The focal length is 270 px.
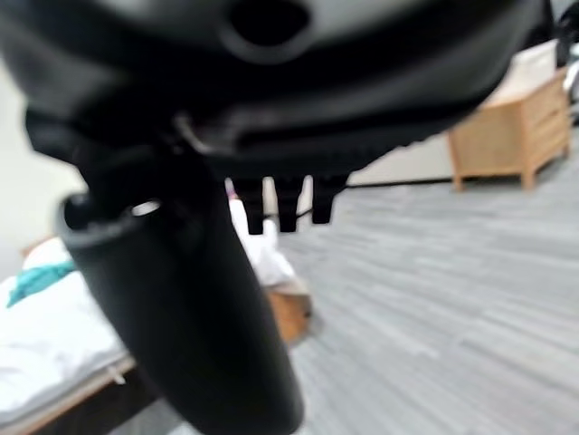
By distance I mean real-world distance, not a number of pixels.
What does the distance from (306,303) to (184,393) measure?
3.629 feet

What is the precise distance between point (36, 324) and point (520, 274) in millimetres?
1496

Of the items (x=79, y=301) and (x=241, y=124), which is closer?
(x=241, y=124)

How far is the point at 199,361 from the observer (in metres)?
0.071

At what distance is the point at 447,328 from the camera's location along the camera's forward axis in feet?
2.756

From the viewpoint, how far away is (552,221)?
40.09 inches

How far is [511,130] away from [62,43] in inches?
70.46

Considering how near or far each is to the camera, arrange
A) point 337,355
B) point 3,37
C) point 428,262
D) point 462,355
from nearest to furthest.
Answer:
point 3,37, point 462,355, point 337,355, point 428,262

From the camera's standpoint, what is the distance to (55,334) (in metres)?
0.803

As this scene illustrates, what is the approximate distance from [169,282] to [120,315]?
0.048 ft

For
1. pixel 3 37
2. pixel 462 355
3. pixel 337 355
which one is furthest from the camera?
pixel 337 355

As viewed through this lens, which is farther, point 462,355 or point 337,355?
point 337,355

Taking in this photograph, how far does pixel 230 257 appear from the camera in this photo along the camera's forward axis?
7.3 cm

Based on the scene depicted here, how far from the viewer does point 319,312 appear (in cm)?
119.6

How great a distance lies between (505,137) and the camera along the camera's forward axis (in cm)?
138.5

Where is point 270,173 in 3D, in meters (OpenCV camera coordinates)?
(-0.005, -0.014, 0.075)

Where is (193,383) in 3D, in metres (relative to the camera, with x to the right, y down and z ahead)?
(-0.025, 0.042, 0.073)

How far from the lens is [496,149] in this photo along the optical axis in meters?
1.450

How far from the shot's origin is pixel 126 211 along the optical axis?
6.3 cm

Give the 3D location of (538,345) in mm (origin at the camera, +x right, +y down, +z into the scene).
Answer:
(626, 297, 673)

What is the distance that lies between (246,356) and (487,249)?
125.2 centimetres

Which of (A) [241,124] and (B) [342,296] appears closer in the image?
(A) [241,124]

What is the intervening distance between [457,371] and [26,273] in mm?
1363
